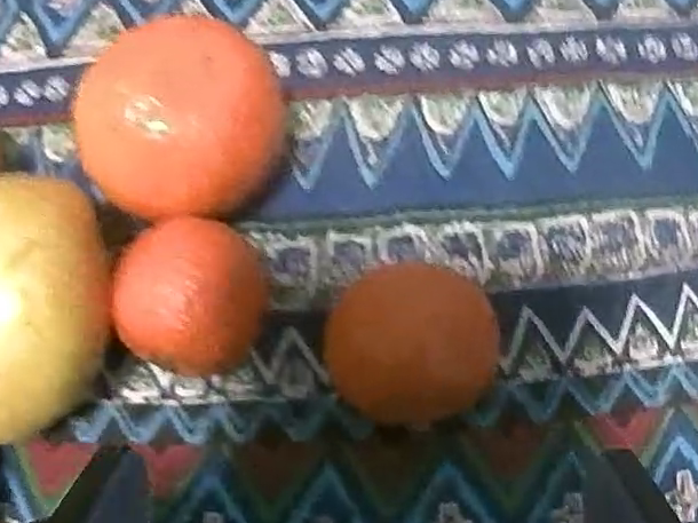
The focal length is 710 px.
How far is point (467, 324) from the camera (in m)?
0.180
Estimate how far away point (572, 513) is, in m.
0.195
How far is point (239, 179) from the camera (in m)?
0.203
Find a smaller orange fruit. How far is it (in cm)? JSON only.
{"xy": [187, 283], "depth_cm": 18.6}
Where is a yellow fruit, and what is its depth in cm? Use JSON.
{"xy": [8, 277], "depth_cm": 16.6}
